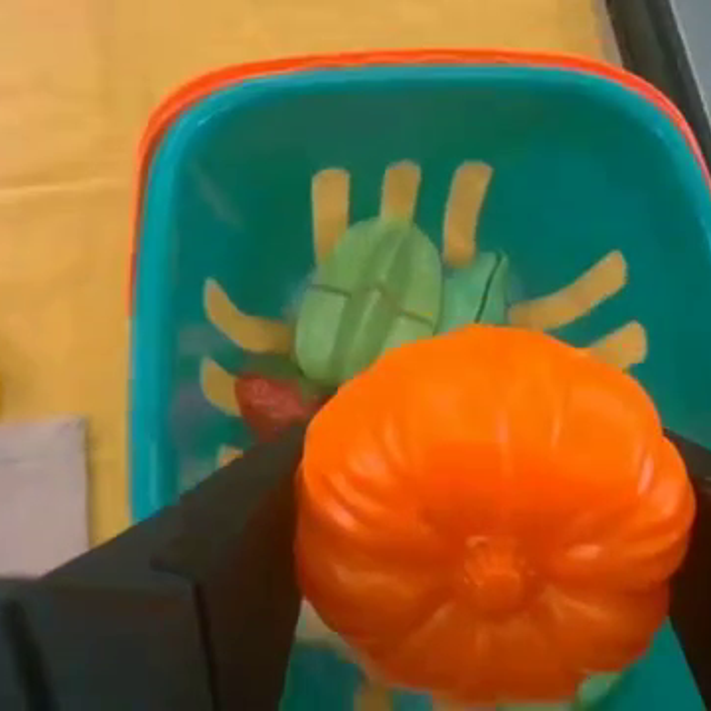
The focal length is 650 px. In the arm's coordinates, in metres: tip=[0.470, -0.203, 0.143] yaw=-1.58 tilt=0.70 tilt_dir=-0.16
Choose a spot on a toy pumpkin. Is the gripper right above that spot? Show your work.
Toy pumpkin: at (500, 496)
Going straight down, the gripper lands at: (460, 460)
Error right in the picture ≈ -0.002 m
Error up in the picture ≈ -0.010 m
Picture right, in the arm's axes = (cos(yaw), sin(yaw)) = (cos(-1.58), sin(-1.58)) = (-0.009, -1.000)
Picture up, in the arm's axes = (-sin(yaw), cos(yaw)) = (1.000, -0.009)
Move = error right × picture right + error up × picture up = -0.002 × (-0.009, -1.000) + (-0.010) × (1.000, -0.009) = (-0.010, 0.002) m
Goal = tip + move = (0.470, -0.203) + (-0.010, 0.002) = (0.460, -0.201) m
Distance to move = √((-0.010)² + 0.002²) = 0.010 m
Lined up (within 0.02 m)? 0.010 < 0.02, so yes
